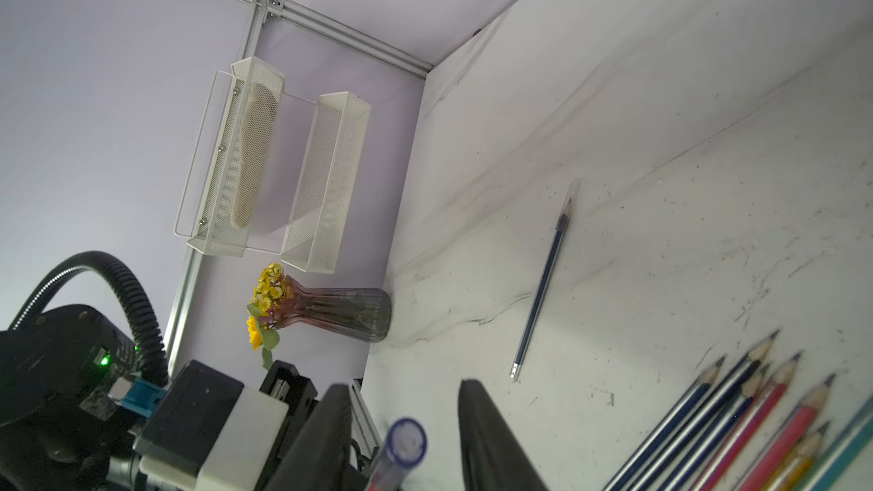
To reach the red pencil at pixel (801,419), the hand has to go right.
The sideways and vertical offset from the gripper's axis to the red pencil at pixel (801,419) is 20 centimeters to the right and 8 centimeters down.
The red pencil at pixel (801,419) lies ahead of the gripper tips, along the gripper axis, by 5 centimeters.
